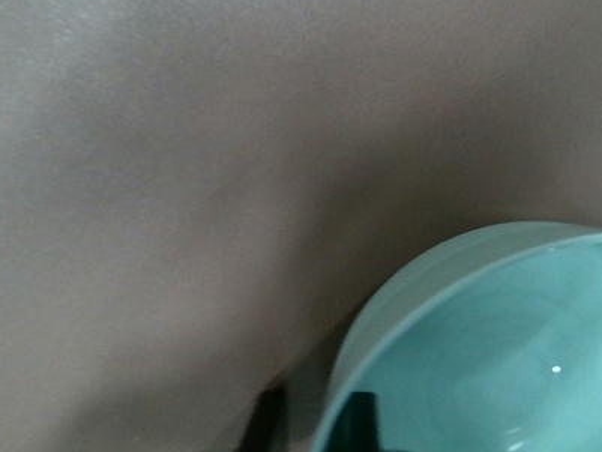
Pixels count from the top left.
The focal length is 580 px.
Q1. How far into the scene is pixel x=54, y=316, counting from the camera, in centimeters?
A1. Its depth is about 15.1 centimeters.

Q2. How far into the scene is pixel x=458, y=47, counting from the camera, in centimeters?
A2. Its depth is about 13.6 centimeters.

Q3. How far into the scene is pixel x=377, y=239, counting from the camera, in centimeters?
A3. Its depth is about 15.0 centimeters.

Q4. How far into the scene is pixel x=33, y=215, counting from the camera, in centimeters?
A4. Its depth is about 14.3 centimeters.

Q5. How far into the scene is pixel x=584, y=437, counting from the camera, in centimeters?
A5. Its depth is about 16.5 centimeters.

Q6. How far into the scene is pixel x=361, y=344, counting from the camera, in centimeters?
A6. Its depth is about 13.4 centimeters.

